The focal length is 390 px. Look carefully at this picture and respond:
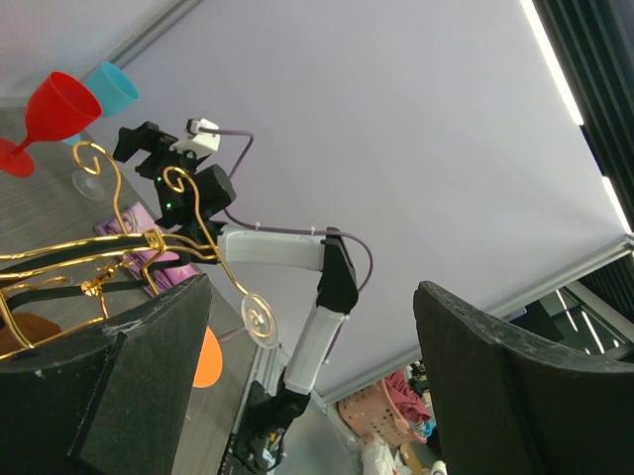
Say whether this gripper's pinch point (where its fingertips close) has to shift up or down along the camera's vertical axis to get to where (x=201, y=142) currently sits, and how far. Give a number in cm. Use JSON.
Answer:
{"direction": "up", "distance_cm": 17.7}

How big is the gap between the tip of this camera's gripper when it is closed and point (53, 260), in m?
0.23

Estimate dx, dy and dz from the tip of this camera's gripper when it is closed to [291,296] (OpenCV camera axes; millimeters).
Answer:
(-67, 137, 900)

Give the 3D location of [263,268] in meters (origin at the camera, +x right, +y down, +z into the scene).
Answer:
(-0.143, 0.077, 1.022)

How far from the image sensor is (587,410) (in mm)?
55

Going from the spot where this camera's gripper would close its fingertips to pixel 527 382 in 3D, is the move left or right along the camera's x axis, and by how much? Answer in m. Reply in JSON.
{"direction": "right", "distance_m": 0.041}

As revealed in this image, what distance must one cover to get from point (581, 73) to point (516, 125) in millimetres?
2839

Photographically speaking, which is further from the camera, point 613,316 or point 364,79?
point 613,316

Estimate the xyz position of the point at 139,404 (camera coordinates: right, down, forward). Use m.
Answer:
(-0.042, 0.039, 0.090)

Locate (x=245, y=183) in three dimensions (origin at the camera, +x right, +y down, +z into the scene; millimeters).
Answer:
(-175, -136, 944)

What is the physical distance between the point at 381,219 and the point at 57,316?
693 millimetres

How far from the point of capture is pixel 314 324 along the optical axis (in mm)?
682

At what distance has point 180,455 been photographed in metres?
0.61

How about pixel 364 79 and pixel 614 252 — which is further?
pixel 614 252

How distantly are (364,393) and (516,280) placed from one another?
1.787 feet

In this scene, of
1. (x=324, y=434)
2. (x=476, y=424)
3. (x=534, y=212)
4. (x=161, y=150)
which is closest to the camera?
(x=476, y=424)

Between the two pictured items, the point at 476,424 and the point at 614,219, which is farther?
the point at 614,219

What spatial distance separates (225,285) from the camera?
40.66 inches

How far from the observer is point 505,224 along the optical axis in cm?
96.1

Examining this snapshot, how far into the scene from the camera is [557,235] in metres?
0.97

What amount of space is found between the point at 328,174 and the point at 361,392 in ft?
2.20

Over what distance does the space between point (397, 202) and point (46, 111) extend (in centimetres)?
71.6

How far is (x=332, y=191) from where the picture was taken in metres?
0.94

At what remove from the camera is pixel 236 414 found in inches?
30.58

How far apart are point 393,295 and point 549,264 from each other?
0.41 meters

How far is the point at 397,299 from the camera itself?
1.04 meters

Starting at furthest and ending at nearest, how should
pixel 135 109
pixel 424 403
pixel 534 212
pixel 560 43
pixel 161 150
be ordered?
1. pixel 560 43
2. pixel 424 403
3. pixel 534 212
4. pixel 135 109
5. pixel 161 150
